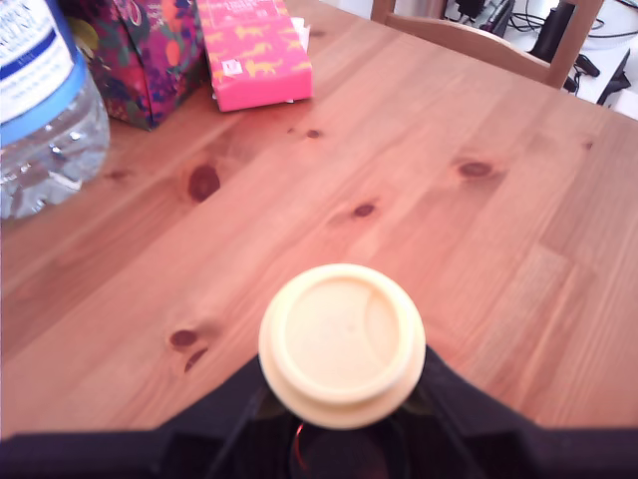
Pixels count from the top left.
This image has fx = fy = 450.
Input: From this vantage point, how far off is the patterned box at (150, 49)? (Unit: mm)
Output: 370 millimetres
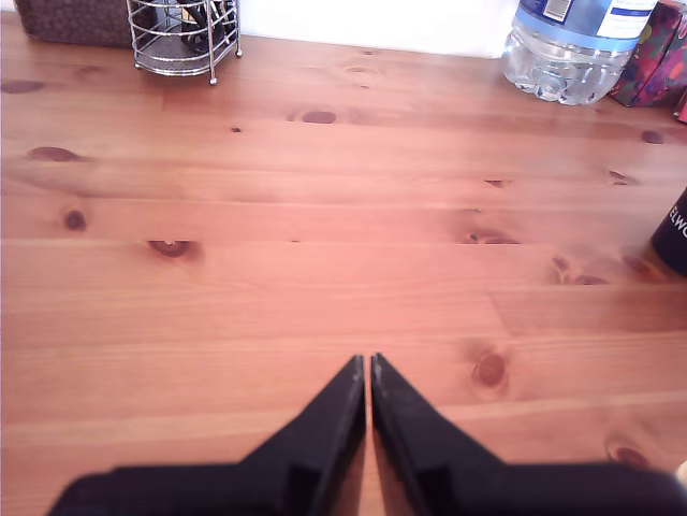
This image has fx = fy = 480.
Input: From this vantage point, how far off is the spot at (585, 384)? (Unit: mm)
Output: 301 millimetres
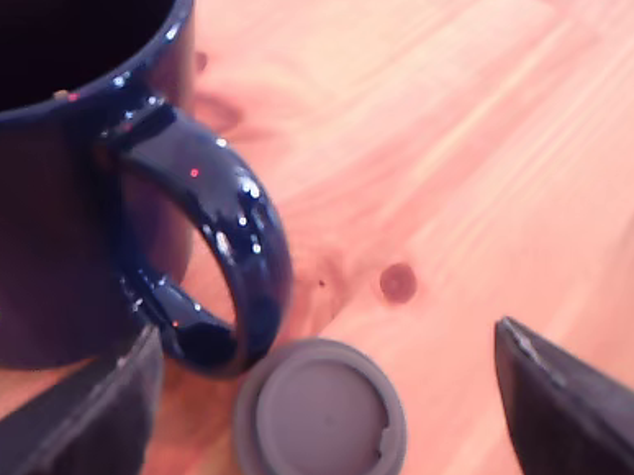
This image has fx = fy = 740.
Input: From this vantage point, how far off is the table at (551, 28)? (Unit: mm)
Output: 293 millimetres
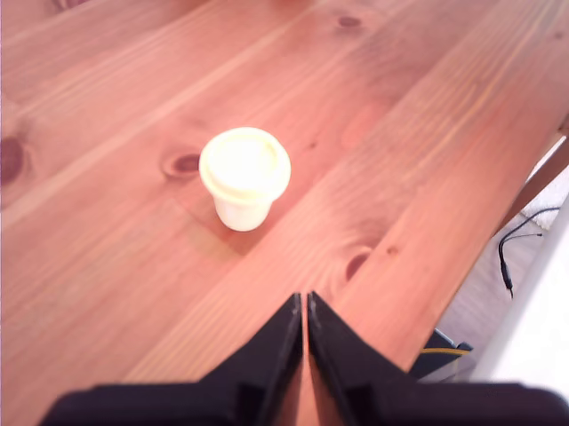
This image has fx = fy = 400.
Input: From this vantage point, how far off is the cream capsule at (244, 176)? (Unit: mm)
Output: 159 millimetres
